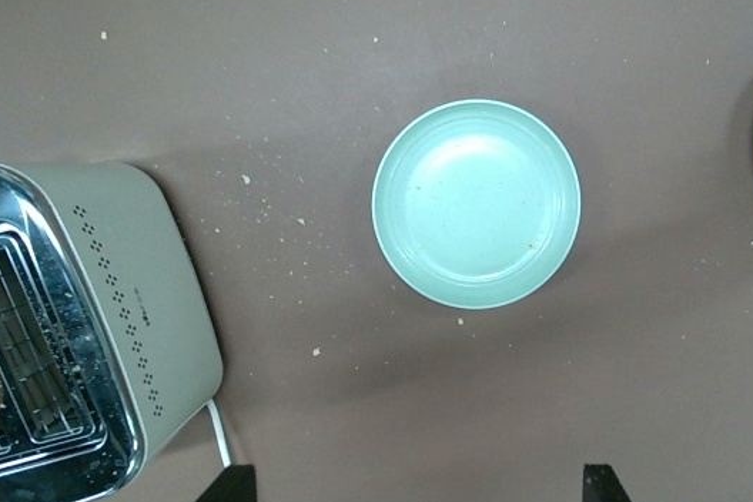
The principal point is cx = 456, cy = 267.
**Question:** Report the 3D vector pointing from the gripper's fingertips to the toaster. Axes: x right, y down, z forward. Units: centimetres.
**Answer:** (-23.1, -0.2, 21.5)

